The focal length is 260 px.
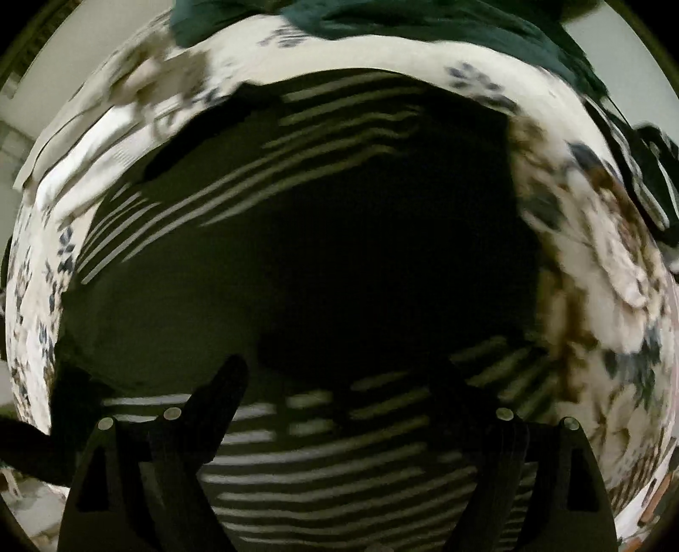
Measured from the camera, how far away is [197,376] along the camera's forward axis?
0.371 ft

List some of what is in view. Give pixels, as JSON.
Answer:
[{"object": "striped garment", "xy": [297, 238]}, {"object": "flowered bedsheet", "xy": [615, 276]}]

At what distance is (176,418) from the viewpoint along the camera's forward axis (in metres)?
0.063

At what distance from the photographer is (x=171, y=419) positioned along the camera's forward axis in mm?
63

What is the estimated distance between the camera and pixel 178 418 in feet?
0.209
